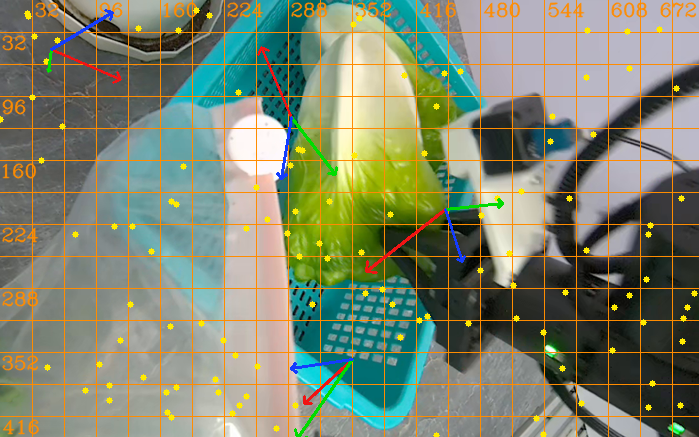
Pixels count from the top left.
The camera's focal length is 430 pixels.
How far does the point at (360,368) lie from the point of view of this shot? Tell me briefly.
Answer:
About 35.8 centimeters from the camera.
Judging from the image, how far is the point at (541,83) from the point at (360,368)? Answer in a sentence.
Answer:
It's about 54.0 centimeters.
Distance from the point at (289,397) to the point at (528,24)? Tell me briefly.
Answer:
Close to 74.7 centimeters.
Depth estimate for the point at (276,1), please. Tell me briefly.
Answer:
About 31.7 centimeters.
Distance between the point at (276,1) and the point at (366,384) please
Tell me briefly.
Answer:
28.6 centimeters or so.
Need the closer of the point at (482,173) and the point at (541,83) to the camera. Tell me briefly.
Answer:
Going with the point at (482,173).
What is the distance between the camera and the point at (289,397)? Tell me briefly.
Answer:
8.0 centimeters or so.
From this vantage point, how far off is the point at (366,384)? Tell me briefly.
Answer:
Roughly 34.7 centimeters from the viewpoint.
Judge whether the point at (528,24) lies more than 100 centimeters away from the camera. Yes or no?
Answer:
No.
